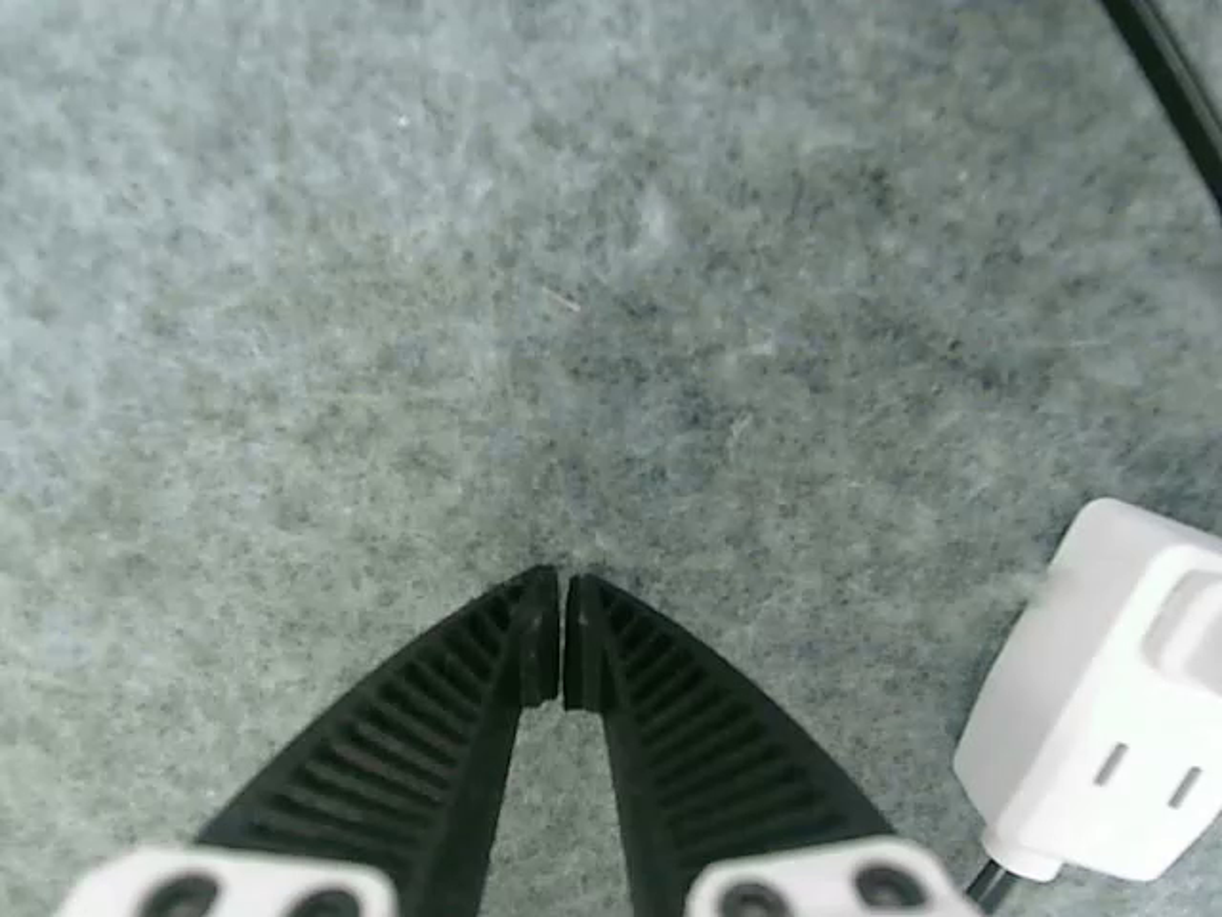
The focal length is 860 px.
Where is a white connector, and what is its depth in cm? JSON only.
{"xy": [1089, 759], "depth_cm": 11.7}
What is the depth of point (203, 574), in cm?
12.3
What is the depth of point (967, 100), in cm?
10.9
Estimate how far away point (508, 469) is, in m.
0.121
